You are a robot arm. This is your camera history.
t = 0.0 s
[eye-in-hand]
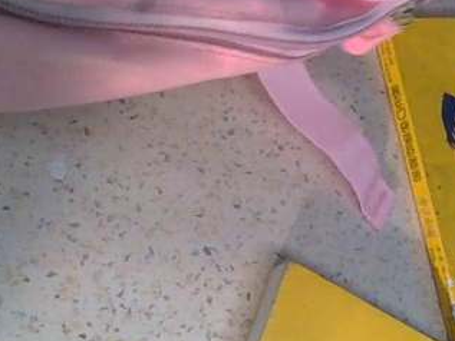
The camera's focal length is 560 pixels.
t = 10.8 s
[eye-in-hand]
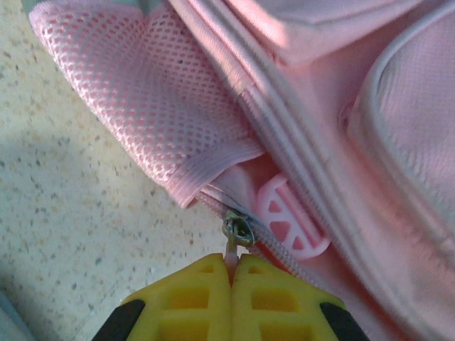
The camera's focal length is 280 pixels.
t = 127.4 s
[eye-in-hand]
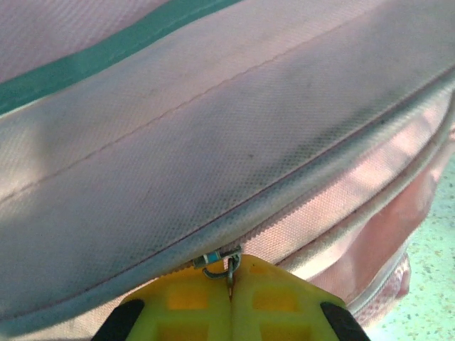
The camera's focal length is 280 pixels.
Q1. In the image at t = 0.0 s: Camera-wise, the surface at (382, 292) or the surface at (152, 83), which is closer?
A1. The surface at (152, 83).

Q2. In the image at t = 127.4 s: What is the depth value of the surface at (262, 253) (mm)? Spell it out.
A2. Ninety-nine millimetres.

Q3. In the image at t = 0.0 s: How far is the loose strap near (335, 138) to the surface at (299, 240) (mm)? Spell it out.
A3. Fifty-five millimetres.

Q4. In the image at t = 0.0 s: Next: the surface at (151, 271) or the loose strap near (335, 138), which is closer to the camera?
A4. The surface at (151, 271).

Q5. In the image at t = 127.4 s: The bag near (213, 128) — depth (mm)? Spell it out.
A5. Ninety-four millimetres.

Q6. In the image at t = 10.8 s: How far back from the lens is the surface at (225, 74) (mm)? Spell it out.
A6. One hundred twenty-nine millimetres.

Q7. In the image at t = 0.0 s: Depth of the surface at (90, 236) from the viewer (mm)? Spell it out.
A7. Two hundred twenty-seven millimetres.

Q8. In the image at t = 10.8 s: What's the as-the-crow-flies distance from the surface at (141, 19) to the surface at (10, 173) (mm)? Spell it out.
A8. One hundred seven millimetres.

